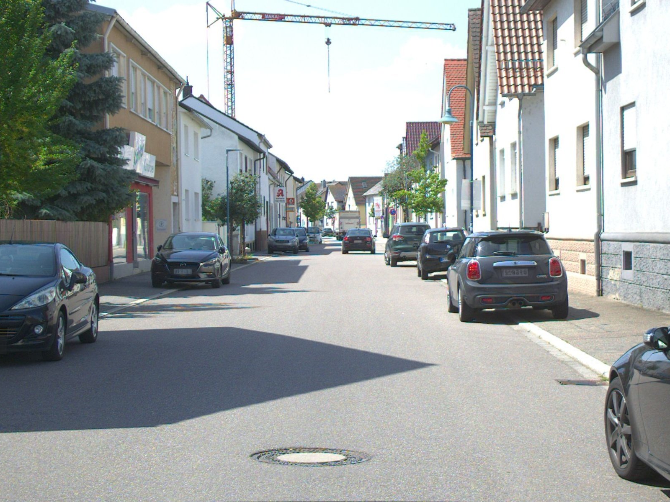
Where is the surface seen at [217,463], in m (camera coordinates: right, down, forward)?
(-0.74, 1.33, 9.03)

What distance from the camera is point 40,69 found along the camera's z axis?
93.0 feet

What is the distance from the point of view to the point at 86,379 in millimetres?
14683

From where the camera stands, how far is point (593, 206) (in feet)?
99.6

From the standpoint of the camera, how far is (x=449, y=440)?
10206mm

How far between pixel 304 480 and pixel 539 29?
33.5 metres

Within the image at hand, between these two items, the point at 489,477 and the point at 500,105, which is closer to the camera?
the point at 489,477

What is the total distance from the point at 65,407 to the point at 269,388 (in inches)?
78.2

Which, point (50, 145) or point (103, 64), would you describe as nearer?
point (50, 145)

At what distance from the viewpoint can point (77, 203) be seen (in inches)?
1324

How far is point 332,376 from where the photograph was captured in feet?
47.8

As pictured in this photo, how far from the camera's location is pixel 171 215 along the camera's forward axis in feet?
187

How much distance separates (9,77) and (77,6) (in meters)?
7.41

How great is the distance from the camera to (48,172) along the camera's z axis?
93.1ft

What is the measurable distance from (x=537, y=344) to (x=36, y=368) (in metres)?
6.48

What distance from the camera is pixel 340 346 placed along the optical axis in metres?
18.1

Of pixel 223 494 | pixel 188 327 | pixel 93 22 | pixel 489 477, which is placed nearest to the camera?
pixel 223 494

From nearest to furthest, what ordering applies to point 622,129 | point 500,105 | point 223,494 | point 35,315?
point 223,494, point 35,315, point 622,129, point 500,105

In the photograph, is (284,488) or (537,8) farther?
(537,8)

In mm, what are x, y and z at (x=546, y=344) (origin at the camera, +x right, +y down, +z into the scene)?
(2744, 1205, 18587)

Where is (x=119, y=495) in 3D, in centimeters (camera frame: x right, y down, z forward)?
(-119, 135, 798)

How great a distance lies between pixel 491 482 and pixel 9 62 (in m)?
20.4

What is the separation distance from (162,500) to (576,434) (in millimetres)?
3853
